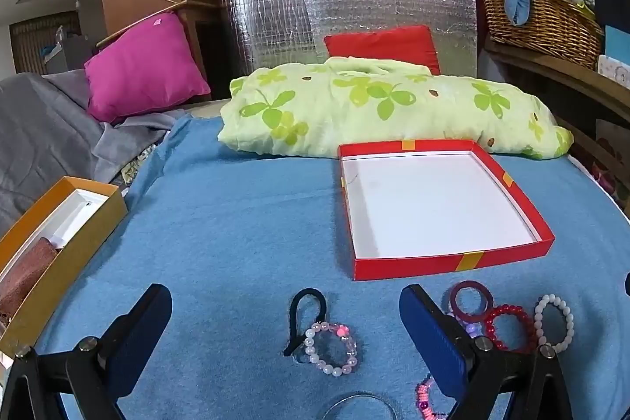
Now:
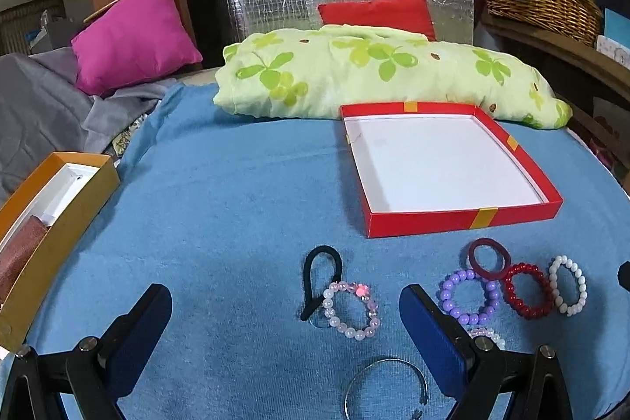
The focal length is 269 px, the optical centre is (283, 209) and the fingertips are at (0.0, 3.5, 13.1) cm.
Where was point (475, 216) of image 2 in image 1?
[460, 260]
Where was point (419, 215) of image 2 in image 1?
[404, 259]
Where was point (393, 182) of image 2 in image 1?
[384, 224]
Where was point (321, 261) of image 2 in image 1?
[307, 302]
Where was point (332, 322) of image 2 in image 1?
[312, 359]
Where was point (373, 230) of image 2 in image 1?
[359, 274]
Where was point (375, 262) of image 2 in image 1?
[358, 304]
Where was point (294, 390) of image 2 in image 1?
[275, 417]
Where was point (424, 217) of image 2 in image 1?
[409, 261]
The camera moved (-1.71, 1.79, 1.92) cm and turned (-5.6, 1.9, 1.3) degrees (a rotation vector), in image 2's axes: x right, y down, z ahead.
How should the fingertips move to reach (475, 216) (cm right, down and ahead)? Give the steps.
Match in image 1: (460, 260)
Lens distortion: too large to triangulate
Depth by eye ≈ 21.5 cm
Right of the camera ≈ 18.8 cm
Down from the camera ≈ 0.7 cm
Offset = (right, down, depth) - fingertips = (18.8, 0.7, 21.5) - (0.0, 3.5, 13.1) = (18.8, -2.8, 8.4) cm
Would closing now pinch that exact spot? no
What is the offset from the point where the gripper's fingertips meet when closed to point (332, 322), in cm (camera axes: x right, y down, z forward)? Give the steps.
Match in image 1: (312, 359)
Lens distortion: large, but it mostly cancels out here
With the camera's turn undone = (312, 359) rotated by (5.6, -1.9, -1.3) degrees = (305, 325)
Shift in x = 305 - 332 = -27 px
Pixels from centre = 305 - 283 = 22 px
Depth = (focal length × move right - pixels from centre × move ahead) / shift = (269 × (-1.71) - 22 × 1.92) / (-27) = (-459.99 - 42.24) / (-27) = -502.23 / (-27) = 18.6 cm
Right of the camera ≈ 3.7 cm
Down from the camera ≈ 8.4 cm
Offset = (right, down, depth) - fingertips = (3.7, 8.4, 18.6) - (0.0, 3.5, 13.1) = (3.7, 4.9, 5.5) cm
Would closing now pinch that exact spot? no
